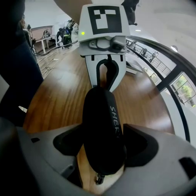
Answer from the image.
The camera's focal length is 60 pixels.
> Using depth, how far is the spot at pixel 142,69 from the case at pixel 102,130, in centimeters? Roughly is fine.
57 cm
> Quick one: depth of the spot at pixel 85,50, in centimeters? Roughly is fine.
10 cm
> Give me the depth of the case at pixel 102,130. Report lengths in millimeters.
88 mm
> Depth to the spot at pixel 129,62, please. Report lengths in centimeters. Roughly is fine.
30 cm
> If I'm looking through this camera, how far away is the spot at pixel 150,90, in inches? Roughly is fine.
10 in
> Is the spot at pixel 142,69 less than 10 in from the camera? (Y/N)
N
